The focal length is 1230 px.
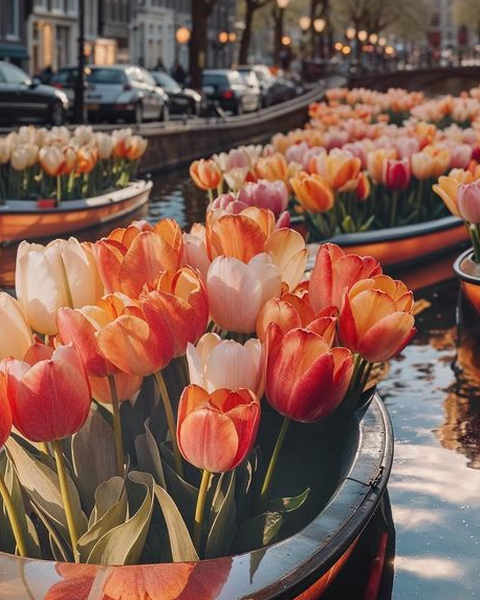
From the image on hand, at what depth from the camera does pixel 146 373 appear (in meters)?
2.43

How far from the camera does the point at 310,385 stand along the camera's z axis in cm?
240

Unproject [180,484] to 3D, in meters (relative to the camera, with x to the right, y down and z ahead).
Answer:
(-0.13, 0.40, 2.65)

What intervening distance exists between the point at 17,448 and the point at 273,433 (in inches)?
26.4

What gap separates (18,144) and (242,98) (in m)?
24.1

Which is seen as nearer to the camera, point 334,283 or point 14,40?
point 334,283

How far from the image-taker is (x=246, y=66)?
1655 inches

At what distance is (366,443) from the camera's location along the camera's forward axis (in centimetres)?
341

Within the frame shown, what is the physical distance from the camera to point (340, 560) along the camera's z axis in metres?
2.91

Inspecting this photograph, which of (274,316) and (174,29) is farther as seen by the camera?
(174,29)

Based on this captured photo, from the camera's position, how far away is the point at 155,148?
68.0ft

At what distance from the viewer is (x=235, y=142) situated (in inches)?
1057

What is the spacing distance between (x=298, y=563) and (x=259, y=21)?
74384 millimetres

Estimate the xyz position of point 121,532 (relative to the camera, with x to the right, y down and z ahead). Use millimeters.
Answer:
(-240, 469, 2478)

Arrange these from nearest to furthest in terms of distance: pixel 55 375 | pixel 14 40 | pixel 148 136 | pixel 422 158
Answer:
pixel 55 375
pixel 422 158
pixel 148 136
pixel 14 40

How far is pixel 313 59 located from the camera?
56.9m

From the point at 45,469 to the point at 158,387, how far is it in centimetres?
31

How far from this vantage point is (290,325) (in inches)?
101

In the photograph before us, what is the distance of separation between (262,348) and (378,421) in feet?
4.32

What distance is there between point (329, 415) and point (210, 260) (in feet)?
1.59

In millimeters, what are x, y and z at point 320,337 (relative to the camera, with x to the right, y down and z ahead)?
(160, 74, 2438)

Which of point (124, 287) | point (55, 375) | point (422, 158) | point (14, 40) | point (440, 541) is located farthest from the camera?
point (14, 40)

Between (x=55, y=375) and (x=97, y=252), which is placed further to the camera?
(x=97, y=252)
